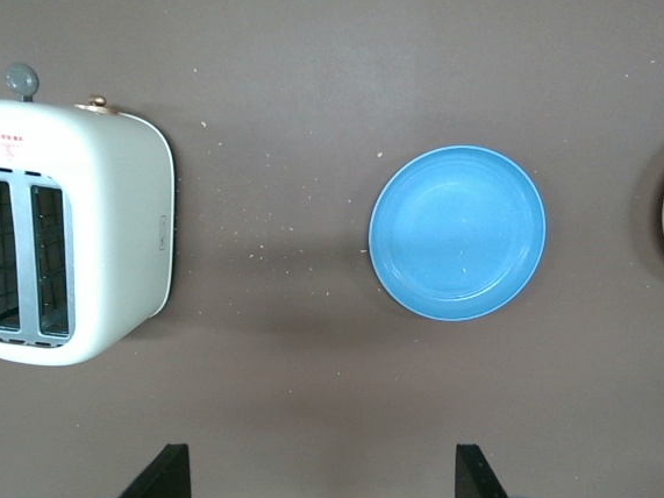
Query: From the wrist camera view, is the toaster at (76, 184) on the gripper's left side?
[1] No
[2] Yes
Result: 2
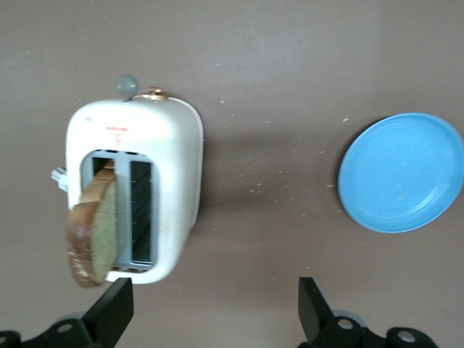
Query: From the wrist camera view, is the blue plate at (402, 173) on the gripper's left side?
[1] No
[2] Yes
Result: 1
